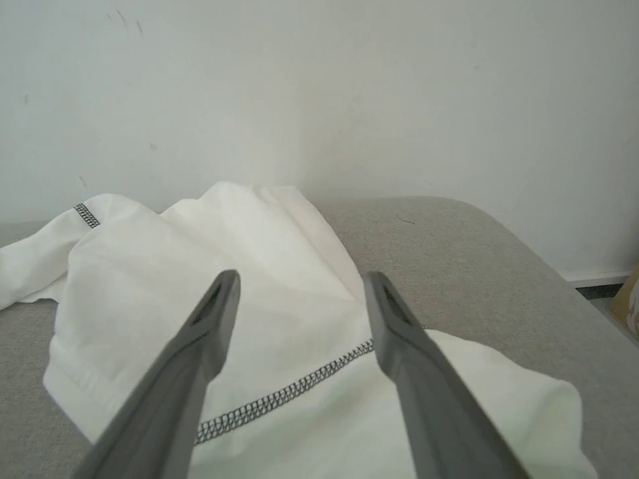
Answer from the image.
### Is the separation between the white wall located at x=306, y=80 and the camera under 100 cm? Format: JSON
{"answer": true}

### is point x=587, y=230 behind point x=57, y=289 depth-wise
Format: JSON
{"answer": true}

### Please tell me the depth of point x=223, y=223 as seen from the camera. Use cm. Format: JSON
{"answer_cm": 30.2}

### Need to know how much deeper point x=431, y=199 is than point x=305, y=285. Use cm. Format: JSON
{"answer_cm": 20.4}

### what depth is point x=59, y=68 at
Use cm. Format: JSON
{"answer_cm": 39.1}

